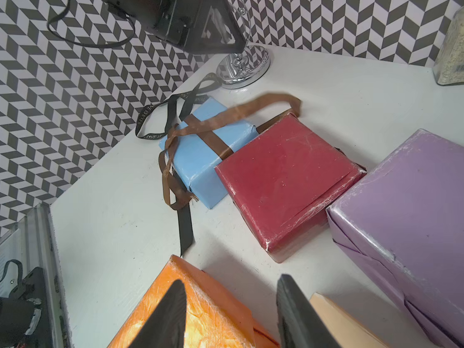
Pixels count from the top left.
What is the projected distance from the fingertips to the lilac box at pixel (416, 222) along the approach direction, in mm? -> 82 mm
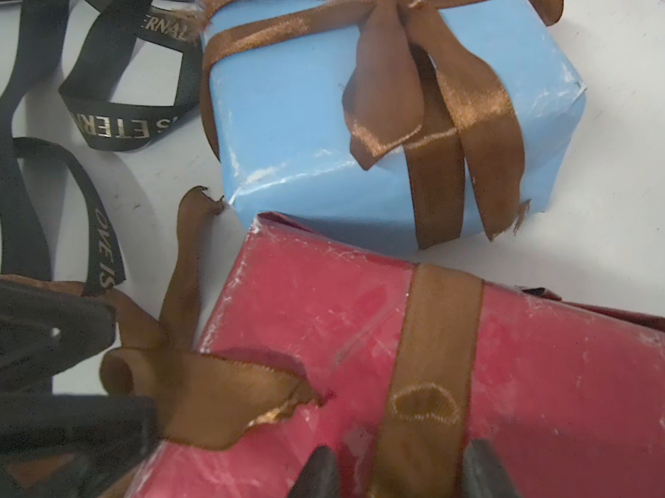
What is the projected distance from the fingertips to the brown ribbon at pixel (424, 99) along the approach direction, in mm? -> 91 mm
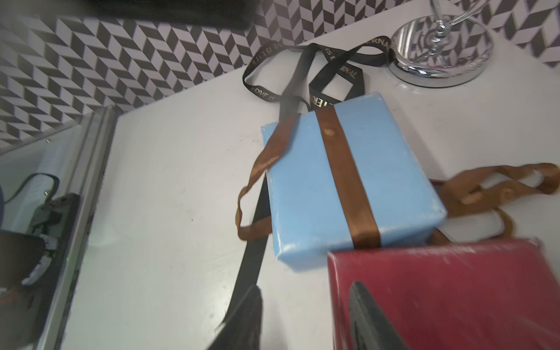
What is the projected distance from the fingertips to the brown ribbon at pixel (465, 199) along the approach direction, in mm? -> 120 mm
